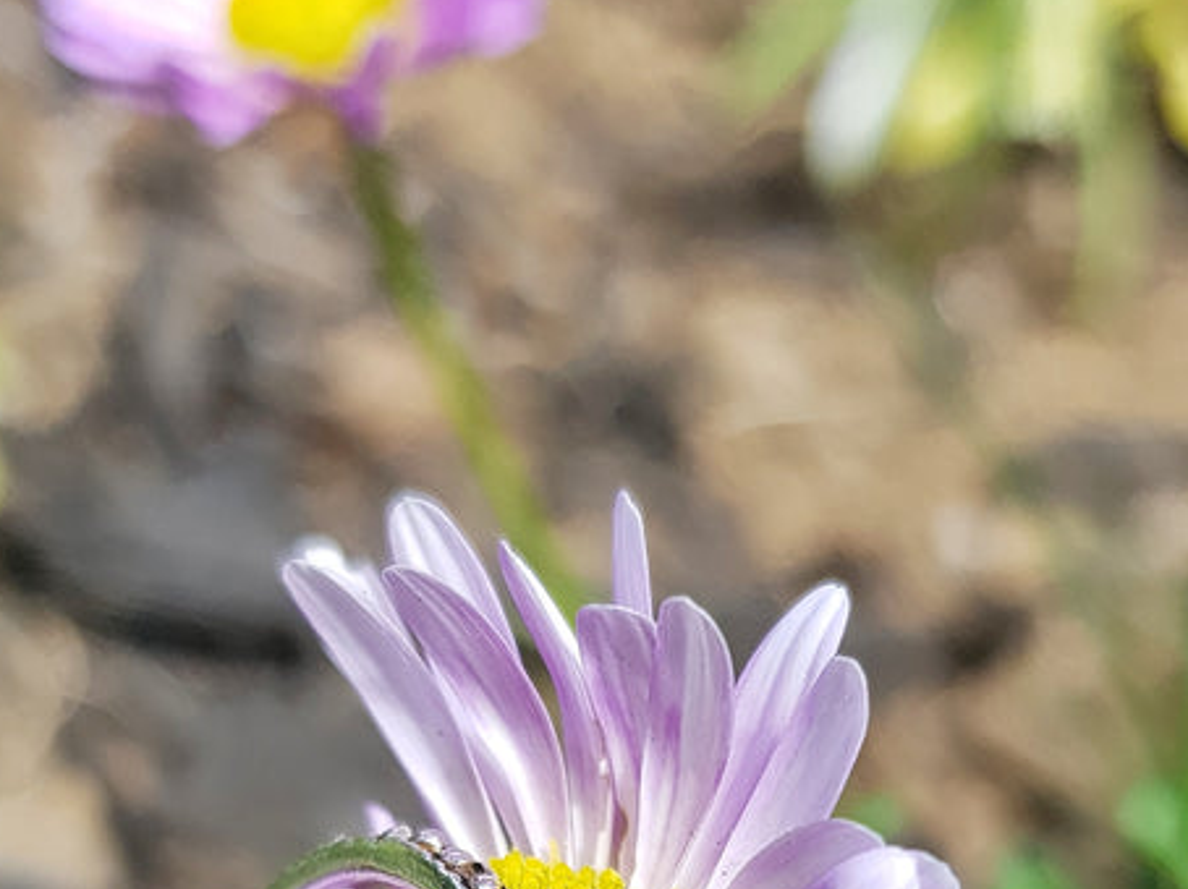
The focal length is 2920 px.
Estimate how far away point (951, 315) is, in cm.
20.6
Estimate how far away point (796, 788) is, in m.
0.09
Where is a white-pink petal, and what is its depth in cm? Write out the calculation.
Pixel: (399, 702)
Endpoints: (307, 563), (495, 853)
Span in pixels = √((495 − 307)² + (853 − 563)²) = 346 px
Real span ≈ 1.1 cm
Distance = focal length × real span ÷ span in pixels = 2920 × 1.1 ÷ 346 = 9.3 cm
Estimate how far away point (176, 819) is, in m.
0.19
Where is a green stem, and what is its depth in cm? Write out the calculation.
Pixel: (454, 375)
Endpoints: (349, 139), (563, 605)
Span in pixels = √((563 − 349)² + (605 − 139)²) = 513 px
Real span ≈ 2.4 cm
Distance = focal length × real span ÷ span in pixels = 2920 × 2.4 ÷ 513 = 13.7 cm
